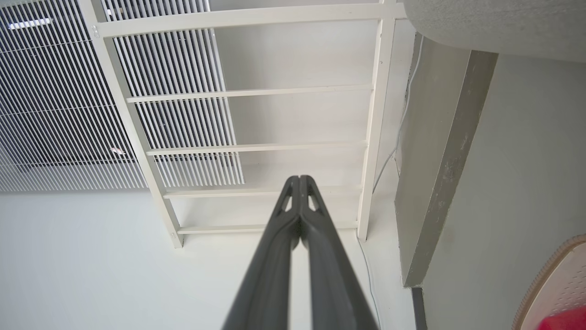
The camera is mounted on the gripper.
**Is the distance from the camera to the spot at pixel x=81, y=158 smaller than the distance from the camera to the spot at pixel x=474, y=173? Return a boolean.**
False

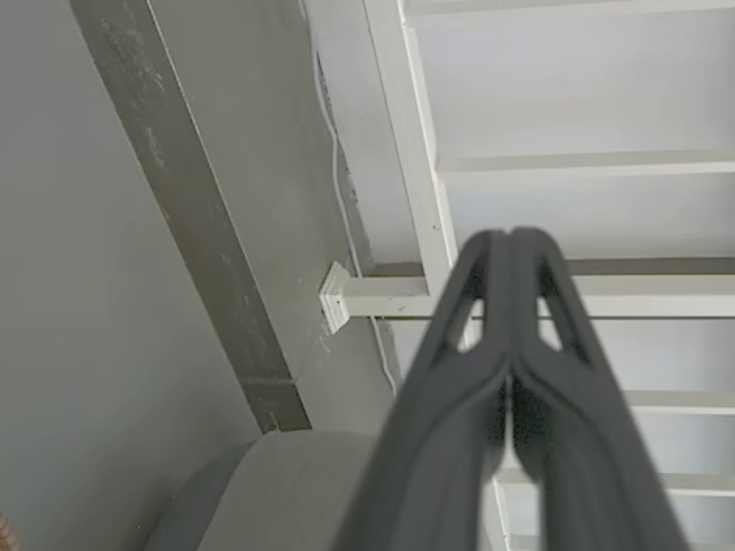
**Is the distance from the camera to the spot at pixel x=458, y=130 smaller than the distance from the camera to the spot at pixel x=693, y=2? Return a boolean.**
False

